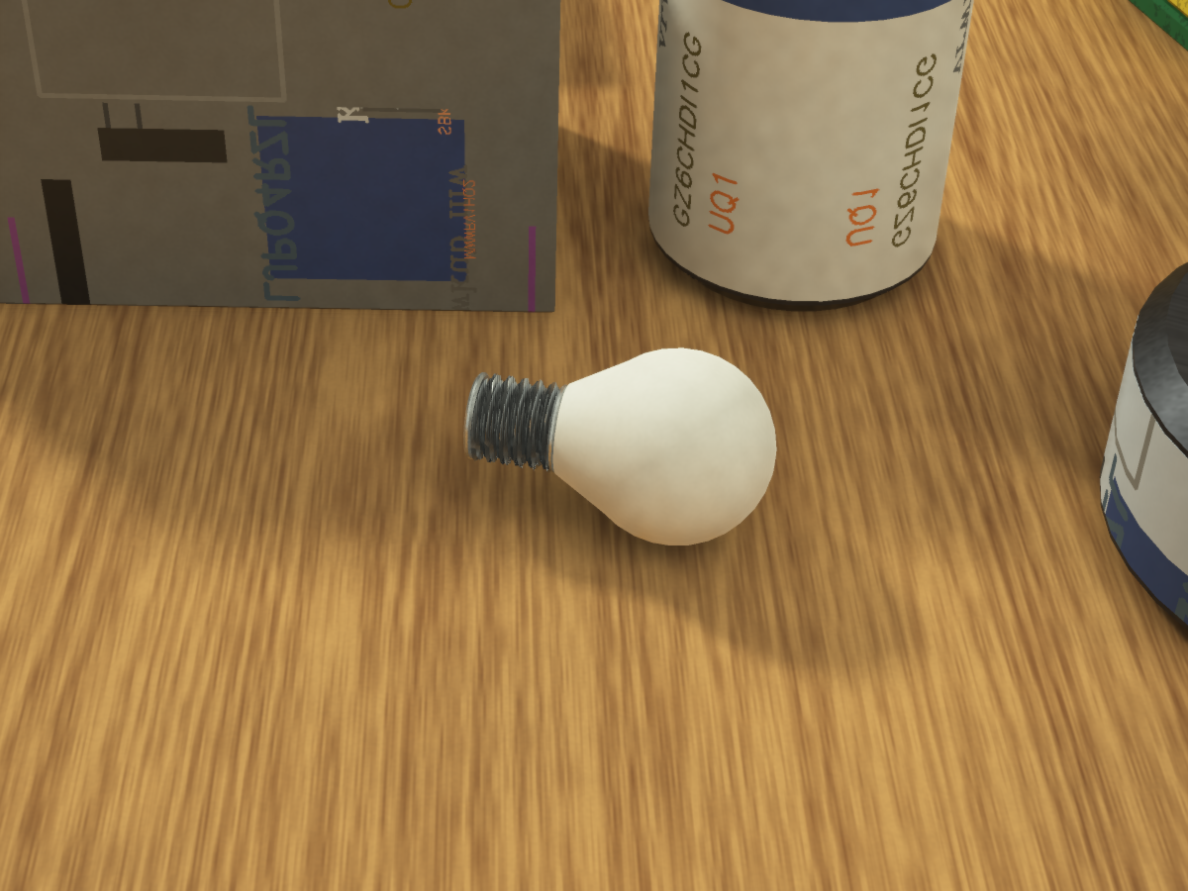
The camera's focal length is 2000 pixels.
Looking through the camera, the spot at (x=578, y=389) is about 29.7 cm away.
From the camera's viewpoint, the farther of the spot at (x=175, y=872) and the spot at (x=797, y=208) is the spot at (x=797, y=208).
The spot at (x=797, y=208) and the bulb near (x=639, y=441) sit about 7.0 cm from each other.
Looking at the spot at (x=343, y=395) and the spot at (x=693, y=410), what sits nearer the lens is the spot at (x=693, y=410).
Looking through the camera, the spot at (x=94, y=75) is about 32.2 cm away.
